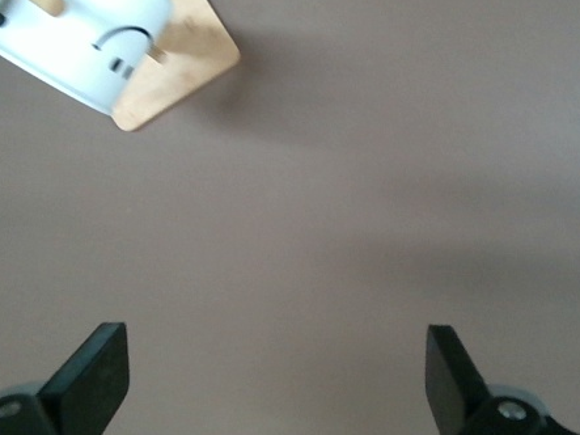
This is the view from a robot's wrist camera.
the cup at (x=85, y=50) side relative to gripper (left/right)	left
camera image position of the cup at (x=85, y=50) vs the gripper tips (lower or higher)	higher
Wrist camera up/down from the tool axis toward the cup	up
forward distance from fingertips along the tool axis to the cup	13.6 centimetres
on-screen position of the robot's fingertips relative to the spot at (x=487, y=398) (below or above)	above
